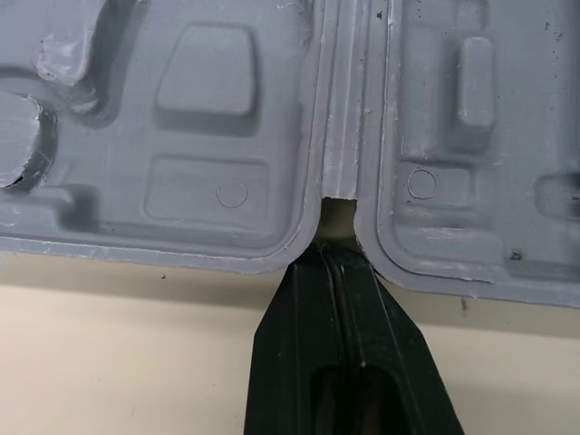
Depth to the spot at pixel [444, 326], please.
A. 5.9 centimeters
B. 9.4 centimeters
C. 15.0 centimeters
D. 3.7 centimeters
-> B.
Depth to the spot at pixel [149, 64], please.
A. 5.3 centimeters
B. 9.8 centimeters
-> B.
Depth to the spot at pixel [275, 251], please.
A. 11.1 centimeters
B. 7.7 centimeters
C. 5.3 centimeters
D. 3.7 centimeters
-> B.
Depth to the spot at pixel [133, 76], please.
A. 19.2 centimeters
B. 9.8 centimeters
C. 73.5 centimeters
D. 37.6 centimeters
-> B.
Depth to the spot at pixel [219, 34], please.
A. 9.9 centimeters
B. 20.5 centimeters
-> A.
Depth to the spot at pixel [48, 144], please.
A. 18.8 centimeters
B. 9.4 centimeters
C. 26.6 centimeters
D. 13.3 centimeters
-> B.
